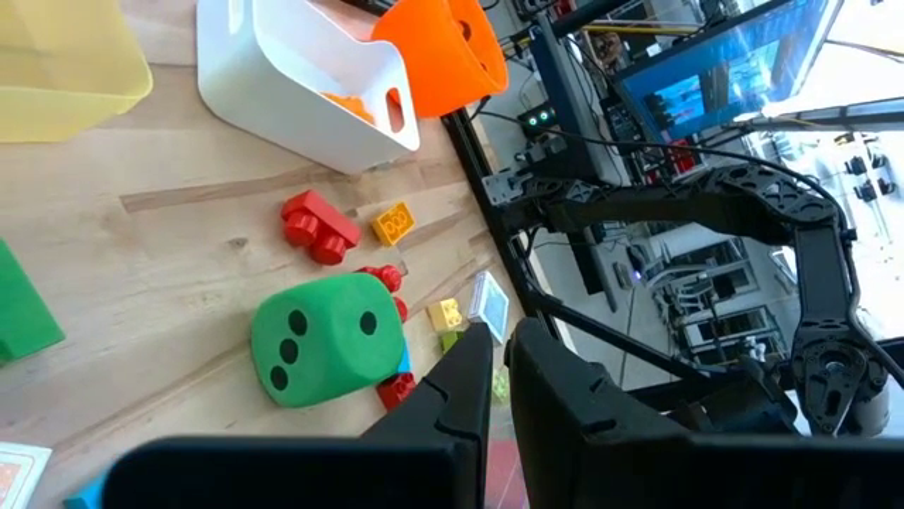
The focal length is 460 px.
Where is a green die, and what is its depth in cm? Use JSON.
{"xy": [328, 340], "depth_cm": 28.8}
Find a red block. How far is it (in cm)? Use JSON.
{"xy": [318, 231], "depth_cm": 39.0}
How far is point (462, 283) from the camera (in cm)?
62.8
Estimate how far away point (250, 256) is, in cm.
34.9
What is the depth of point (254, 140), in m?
0.392
